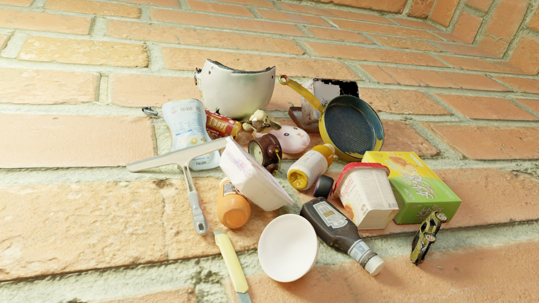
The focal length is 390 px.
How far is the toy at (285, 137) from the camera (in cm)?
106.7
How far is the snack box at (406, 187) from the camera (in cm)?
96.4
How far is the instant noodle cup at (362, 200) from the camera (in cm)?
86.1
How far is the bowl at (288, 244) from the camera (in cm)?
69.7
